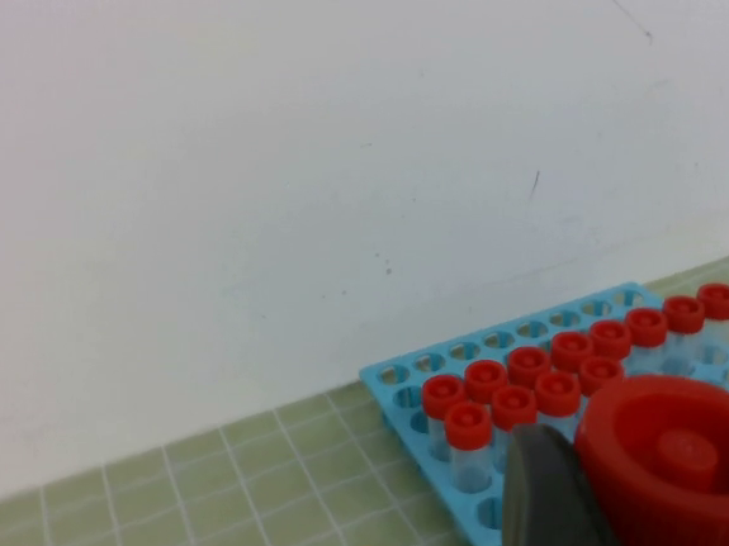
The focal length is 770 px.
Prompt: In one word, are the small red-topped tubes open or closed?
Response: Closed

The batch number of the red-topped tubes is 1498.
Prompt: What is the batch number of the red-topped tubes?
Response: The batch number of the red-topped tubes is 1498.

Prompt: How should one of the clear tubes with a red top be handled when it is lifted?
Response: Grip gently and lift straight up

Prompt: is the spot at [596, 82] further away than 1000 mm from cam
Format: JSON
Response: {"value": false}

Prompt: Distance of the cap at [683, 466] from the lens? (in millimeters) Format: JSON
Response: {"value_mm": 103}

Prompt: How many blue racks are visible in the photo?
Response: One blue rack

